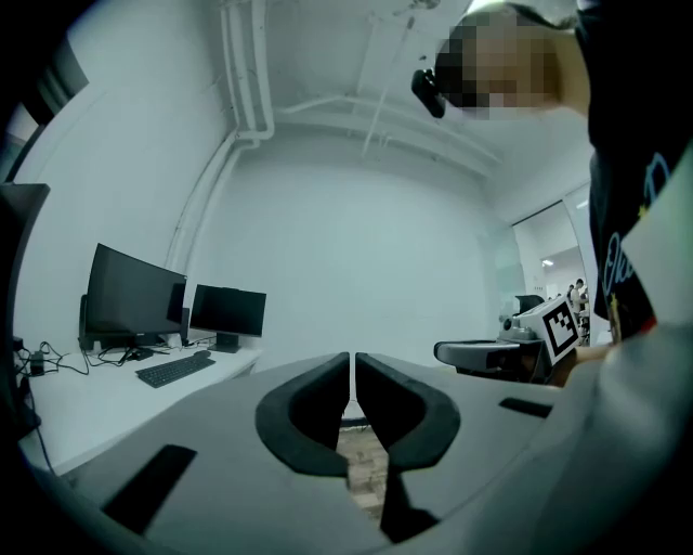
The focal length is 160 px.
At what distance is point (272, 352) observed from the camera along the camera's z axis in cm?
124.9

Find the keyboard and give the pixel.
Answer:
[174, 371]

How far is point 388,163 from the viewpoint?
6.752 feet

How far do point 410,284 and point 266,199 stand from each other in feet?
5.868

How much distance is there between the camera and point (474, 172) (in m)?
2.435

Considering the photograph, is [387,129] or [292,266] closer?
[292,266]

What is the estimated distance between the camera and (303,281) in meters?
1.454

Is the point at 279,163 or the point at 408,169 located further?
the point at 408,169

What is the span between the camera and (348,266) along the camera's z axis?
158.2 centimetres

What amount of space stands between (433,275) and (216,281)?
89.00 inches

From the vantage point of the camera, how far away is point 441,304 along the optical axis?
1723mm

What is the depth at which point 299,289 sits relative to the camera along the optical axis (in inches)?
56.25

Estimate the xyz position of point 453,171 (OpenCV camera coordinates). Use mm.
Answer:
(1912, -1913, 2405)

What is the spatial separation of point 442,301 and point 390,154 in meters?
2.237

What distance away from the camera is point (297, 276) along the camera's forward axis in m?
1.449

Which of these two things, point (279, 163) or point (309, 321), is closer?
point (309, 321)

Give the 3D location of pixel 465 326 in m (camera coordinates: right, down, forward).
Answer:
(1.436, 0.629, 1.730)

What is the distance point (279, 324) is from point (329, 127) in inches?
107.29
